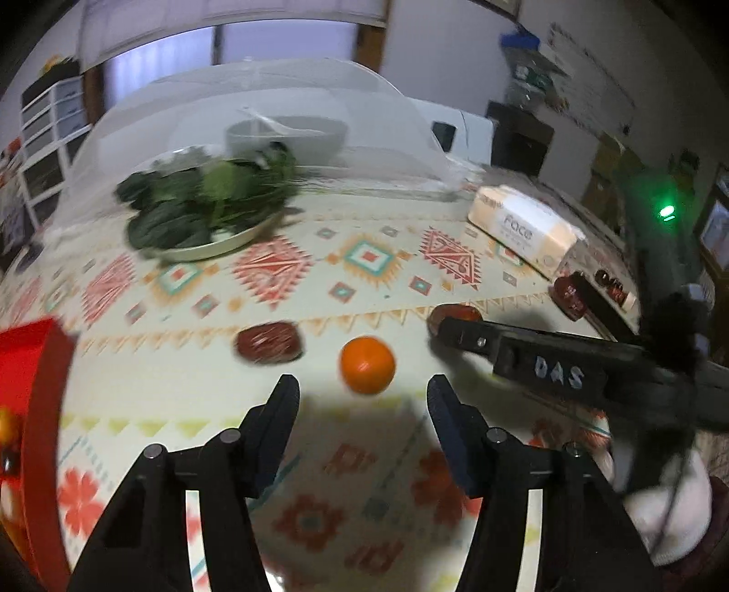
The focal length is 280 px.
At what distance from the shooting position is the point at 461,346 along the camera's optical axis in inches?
6.09

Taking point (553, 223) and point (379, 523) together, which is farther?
point (553, 223)

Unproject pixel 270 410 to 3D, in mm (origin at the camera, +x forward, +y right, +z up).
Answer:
(80, -29, -32)

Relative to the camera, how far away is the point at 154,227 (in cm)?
18.8

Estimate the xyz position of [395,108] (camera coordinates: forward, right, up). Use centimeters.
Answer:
(33.1, 4.7, 28.9)

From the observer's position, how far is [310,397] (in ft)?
0.53

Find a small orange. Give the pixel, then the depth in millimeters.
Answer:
[367, 364], 153 millimeters

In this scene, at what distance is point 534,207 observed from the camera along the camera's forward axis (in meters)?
0.29

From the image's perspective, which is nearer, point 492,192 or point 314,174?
point 492,192

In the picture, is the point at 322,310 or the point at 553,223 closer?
the point at 322,310

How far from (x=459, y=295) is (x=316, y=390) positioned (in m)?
0.15

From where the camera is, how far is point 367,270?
9.91 inches

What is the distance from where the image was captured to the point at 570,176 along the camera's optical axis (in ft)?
5.36

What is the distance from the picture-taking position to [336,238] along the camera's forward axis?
28.0 cm

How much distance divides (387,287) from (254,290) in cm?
11.2

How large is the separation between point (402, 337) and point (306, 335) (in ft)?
0.23

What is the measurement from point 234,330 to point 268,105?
0.37 metres

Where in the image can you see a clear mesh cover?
(274,114)

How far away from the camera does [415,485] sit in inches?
5.20

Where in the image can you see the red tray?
(32, 364)
